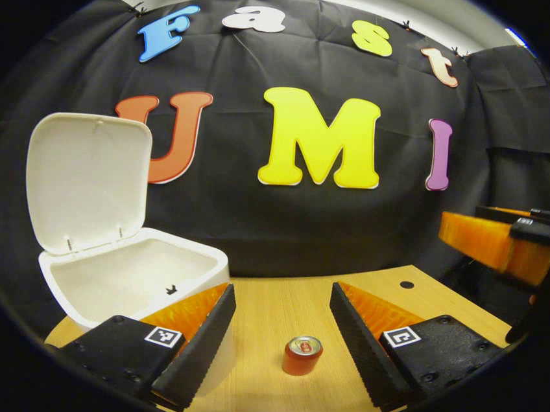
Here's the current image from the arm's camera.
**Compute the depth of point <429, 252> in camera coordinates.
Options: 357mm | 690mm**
690mm

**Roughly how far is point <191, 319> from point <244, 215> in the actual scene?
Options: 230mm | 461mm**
461mm

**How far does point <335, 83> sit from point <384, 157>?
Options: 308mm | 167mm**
308mm

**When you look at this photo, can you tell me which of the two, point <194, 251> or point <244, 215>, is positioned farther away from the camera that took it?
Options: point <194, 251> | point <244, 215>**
point <244, 215>

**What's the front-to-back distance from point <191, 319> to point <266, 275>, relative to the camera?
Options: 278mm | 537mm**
537mm

